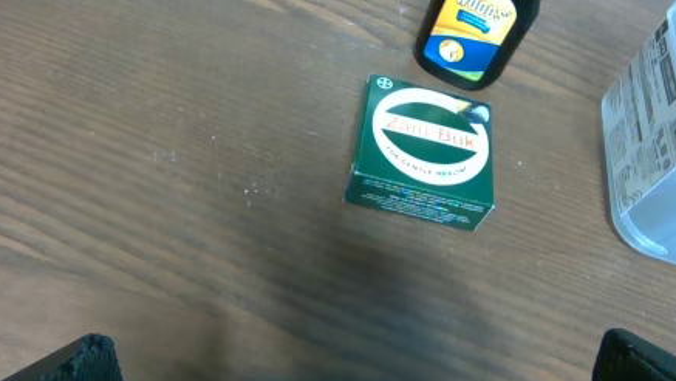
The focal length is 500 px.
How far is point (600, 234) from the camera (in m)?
0.253
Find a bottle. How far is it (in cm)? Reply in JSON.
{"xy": [484, 6], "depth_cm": 24.9}
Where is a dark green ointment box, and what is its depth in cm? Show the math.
Position in the image: (423, 158)
Endpoints: (358, 137), (492, 169)
Size in the image = sqrt((492 - 358)**2 + (169 - 137)**2) = 138 px
Physical size ~ 6.3 cm
Depth = focal length * physical size / size in the image = 500 * 6.3 / 138 = 22.8 cm
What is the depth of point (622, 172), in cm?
25.5
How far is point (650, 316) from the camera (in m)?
0.232
